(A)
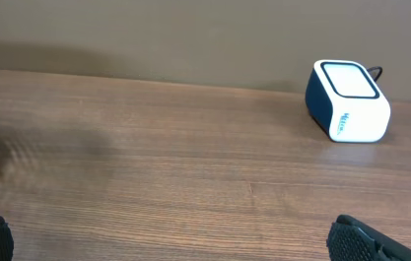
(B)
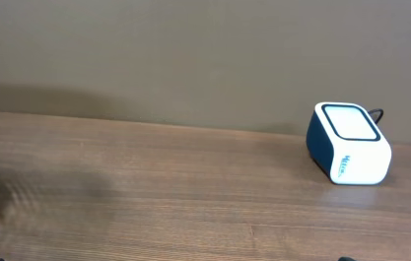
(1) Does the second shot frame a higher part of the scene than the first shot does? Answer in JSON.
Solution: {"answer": "yes"}
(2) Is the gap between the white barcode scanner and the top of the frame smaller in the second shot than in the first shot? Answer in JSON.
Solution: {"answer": "no"}
